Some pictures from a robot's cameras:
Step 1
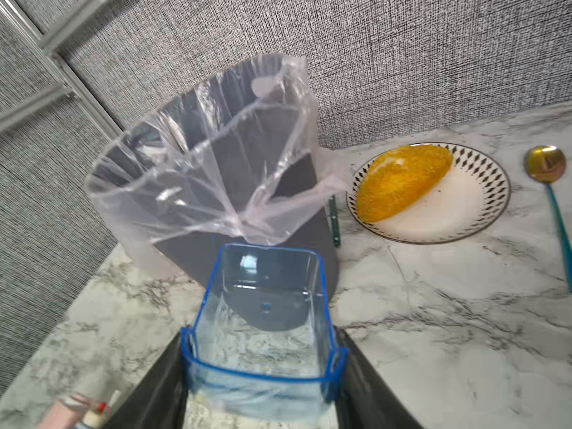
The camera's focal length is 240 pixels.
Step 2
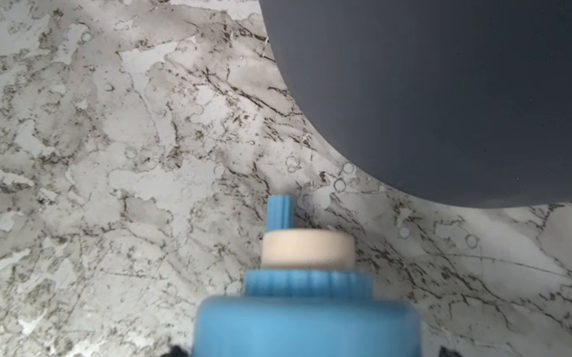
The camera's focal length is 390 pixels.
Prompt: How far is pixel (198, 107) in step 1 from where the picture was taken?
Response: That's 12.9in.

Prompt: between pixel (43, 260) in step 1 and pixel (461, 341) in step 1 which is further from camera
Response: The more distant is pixel (43, 260) in step 1.

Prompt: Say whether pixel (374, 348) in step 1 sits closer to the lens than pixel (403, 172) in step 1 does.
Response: yes

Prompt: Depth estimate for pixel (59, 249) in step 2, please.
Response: Pixel (59, 249) in step 2 sits about 6.6in away.

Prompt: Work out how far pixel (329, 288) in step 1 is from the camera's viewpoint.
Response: It's roughly 13.9in from the lens.

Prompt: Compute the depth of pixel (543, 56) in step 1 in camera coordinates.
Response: 17.2in.

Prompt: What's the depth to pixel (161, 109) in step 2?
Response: I'd say 7.0in.

